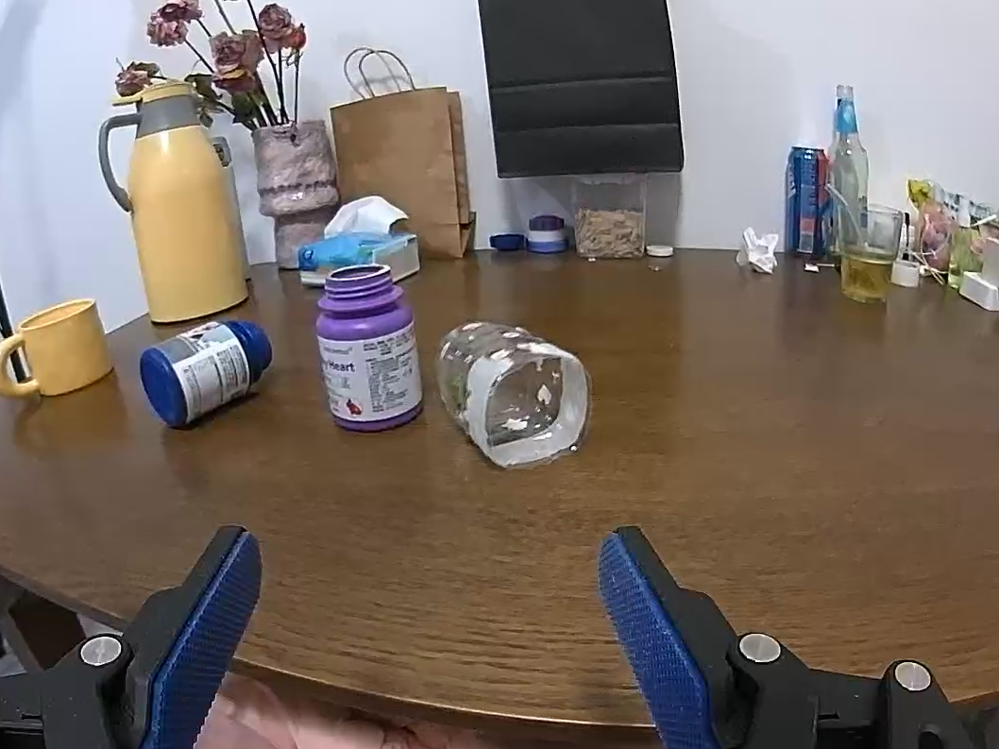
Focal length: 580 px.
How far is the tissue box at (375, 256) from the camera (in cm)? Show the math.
Real size ≈ 16.4 cm
Edge pixels: (298, 262), (419, 254)
Apparent size = sqrt((419 - 298)^2 + (262 - 254)^2) = 121 px
Distance from the camera = focal length * real size / apparent size = 580 * 16.4 / 121 = 78.6 cm
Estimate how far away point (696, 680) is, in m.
0.068
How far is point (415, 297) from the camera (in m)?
0.681
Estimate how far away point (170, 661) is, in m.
0.070
